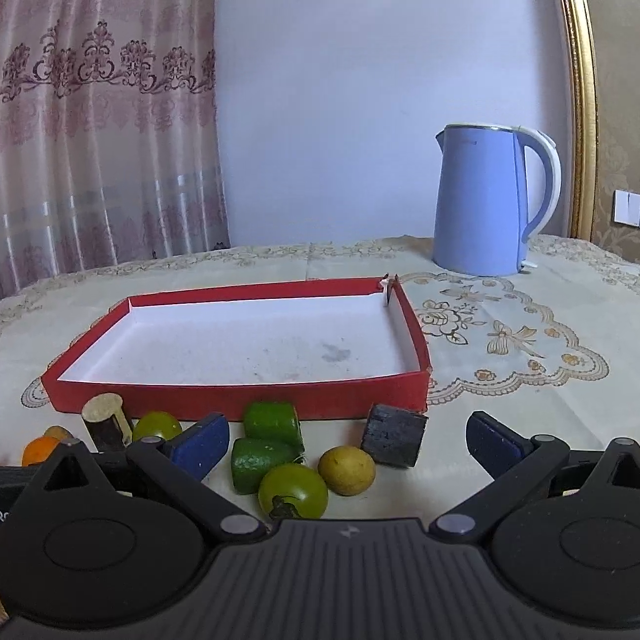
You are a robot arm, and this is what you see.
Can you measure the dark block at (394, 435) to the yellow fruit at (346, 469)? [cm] 3.4 centimeters
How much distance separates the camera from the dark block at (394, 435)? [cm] 19.9 centimeters
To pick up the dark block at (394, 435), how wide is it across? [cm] 3.4 centimeters
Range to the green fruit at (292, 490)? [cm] 15.9 centimeters
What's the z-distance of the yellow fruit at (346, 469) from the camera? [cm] 18.3 centimeters
